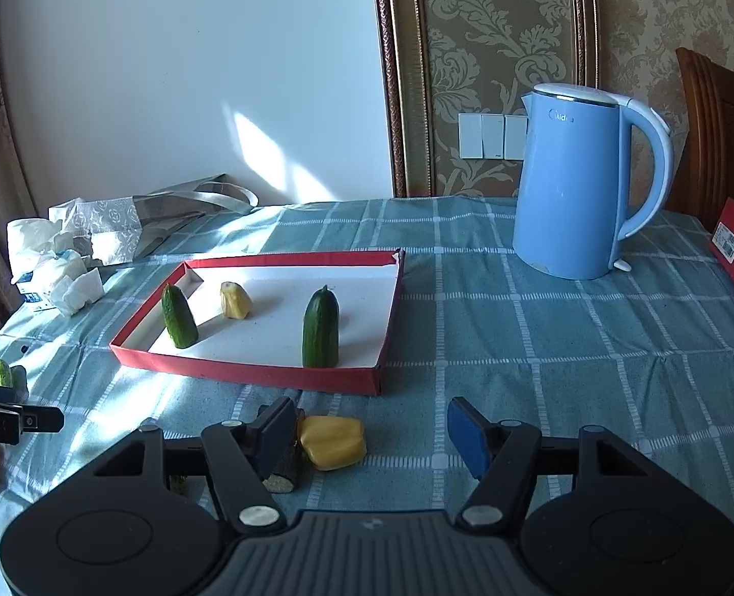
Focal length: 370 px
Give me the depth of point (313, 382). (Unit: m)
0.325 metres
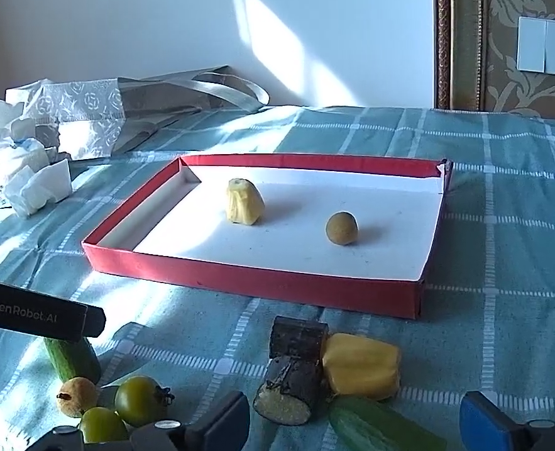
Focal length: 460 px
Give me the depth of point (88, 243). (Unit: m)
0.431 metres
